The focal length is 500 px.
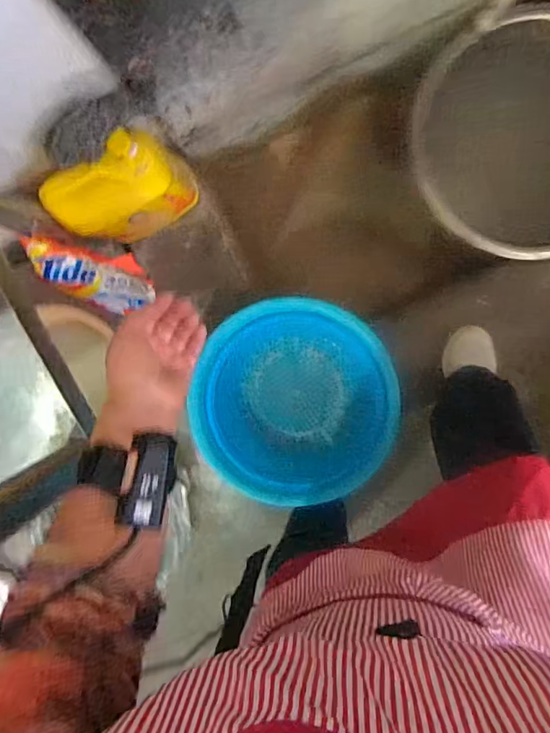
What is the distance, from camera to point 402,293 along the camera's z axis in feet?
3.906

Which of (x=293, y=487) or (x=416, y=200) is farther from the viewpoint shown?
(x=416, y=200)

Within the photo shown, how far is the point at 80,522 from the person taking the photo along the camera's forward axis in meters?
0.377

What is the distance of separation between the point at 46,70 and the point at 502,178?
32.98 inches

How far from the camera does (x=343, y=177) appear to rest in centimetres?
108.1

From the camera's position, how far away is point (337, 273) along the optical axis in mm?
1213

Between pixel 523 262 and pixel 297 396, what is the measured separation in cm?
57.0

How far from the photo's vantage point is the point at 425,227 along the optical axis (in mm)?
1101

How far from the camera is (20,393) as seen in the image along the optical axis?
632mm

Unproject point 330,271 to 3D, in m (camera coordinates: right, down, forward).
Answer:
(0.138, -0.233, 1.212)

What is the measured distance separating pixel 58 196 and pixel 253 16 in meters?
0.372

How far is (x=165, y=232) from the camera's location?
1015 millimetres

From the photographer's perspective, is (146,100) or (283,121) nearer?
(146,100)

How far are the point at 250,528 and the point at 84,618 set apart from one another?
3.190ft

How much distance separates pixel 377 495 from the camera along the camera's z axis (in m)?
1.276

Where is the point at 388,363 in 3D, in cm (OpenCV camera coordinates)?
(20.7, -0.6, 89.8)

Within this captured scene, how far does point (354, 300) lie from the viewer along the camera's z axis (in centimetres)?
123.2

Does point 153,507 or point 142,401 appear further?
point 142,401

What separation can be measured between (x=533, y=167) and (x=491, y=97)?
161 mm

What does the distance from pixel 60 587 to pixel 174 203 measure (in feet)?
2.260

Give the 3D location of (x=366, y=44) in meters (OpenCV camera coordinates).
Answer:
(0.152, -0.537, 0.813)

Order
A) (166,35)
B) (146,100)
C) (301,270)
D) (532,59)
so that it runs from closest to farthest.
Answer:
1. (166,35)
2. (146,100)
3. (532,59)
4. (301,270)

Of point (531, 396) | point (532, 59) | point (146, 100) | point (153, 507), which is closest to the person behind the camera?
point (153, 507)
